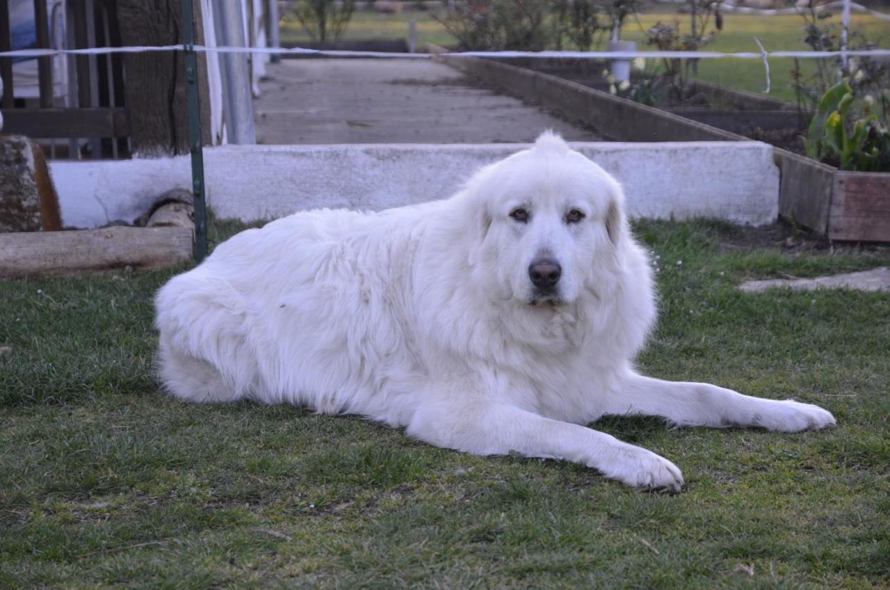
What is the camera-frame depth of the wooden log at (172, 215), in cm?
665.8
